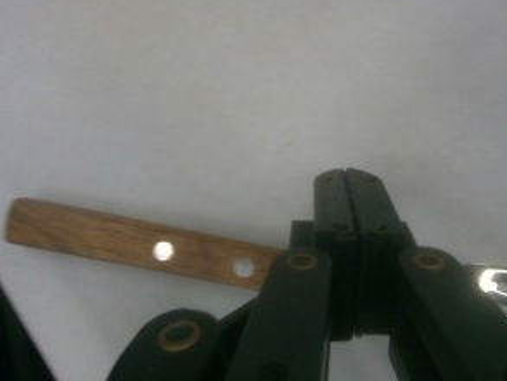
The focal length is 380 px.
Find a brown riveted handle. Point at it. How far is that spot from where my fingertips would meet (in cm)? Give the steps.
Where the fingertips would meet: pixel (340, 195), depth ≈ 11.2 cm
Brown riveted handle: pixel (47, 226), depth ≈ 12.6 cm
Forward = object depth - fingertip depth = 12.6 - 11.2 = 1.4 cm
Right of the fingertips ≈ -9.7 cm
Down from the fingertips ≈ 1.1 cm
Distance = sqrt(forward^2 + right^2 + down^2) = sqrt(1.4^2 + (-9.7)^2 + 1.1^2) = 9.9 cm
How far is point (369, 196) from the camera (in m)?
0.089
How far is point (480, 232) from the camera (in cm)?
11.9
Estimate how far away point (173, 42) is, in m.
0.140
